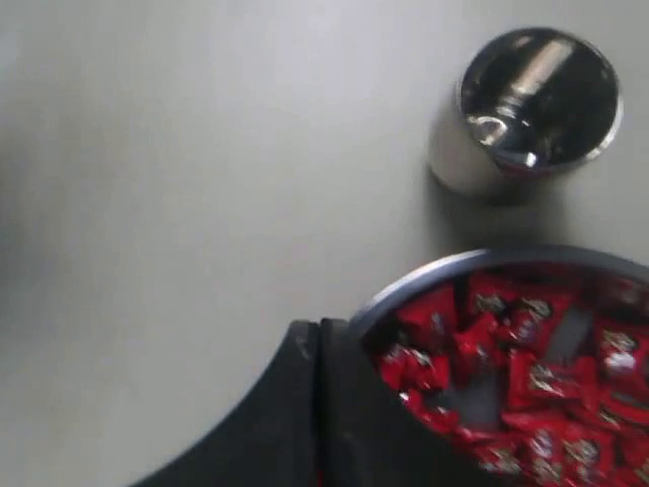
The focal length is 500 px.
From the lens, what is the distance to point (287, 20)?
0.32 m

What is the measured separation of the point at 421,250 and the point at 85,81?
234 mm

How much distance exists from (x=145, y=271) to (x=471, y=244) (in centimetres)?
18.5

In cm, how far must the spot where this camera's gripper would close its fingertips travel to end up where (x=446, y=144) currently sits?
14.1

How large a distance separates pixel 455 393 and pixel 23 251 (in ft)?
0.84

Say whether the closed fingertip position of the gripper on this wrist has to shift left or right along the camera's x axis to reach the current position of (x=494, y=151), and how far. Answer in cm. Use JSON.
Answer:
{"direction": "right", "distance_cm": 7.0}

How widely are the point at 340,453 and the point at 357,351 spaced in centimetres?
3.3

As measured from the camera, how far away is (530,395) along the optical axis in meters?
0.25

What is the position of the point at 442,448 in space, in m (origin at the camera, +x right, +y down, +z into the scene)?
(0.016, 0.031, 0.069)

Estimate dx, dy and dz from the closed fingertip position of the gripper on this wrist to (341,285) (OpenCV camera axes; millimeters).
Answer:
(10, 3, 159)

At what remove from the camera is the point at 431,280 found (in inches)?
9.36

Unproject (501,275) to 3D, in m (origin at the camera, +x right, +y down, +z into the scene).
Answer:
(0.086, 0.025, 0.244)

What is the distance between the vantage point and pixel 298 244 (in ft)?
0.94

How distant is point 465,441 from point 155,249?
0.20 metres

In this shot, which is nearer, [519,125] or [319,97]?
[519,125]

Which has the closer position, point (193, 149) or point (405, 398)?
point (405, 398)

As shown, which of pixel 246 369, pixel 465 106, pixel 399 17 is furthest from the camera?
pixel 399 17

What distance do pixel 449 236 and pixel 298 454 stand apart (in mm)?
229

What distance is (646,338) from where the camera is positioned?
247 millimetres

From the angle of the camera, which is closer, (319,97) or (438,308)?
(438,308)

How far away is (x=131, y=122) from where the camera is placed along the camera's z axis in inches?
12.22

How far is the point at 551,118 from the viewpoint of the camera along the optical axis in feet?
0.79

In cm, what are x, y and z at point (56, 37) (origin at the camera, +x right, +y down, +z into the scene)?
(-17.4, -12.2, 32.9)

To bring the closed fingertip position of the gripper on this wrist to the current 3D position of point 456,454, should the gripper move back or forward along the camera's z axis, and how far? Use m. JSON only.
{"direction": "back", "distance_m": 0.053}

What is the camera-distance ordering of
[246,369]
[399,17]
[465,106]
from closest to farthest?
1. [465,106]
2. [246,369]
3. [399,17]

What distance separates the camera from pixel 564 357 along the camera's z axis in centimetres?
26.1

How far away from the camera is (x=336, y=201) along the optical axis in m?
0.29
